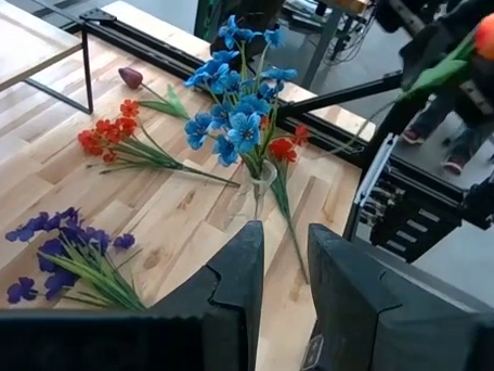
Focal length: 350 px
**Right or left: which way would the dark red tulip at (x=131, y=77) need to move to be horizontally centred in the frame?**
right

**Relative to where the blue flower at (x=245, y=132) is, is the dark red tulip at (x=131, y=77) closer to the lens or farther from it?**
farther

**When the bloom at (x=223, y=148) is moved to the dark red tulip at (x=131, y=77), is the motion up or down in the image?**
up

